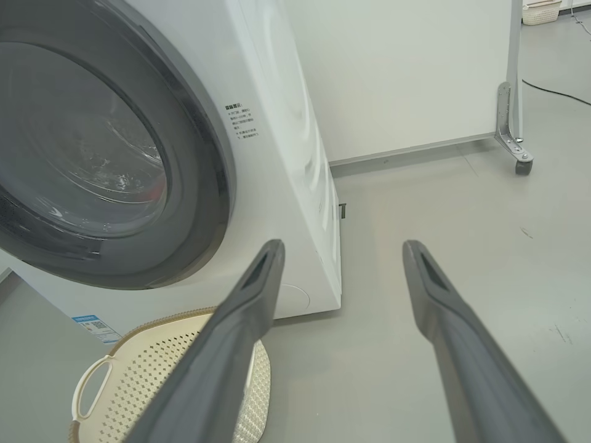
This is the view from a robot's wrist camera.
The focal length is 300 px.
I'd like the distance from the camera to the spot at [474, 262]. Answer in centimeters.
63.6
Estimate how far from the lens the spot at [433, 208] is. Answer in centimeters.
82.8
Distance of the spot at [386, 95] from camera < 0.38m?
nope
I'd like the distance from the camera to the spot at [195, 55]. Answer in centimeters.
36.6
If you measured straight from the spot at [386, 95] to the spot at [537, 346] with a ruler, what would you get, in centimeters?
74.8
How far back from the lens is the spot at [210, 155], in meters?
0.392
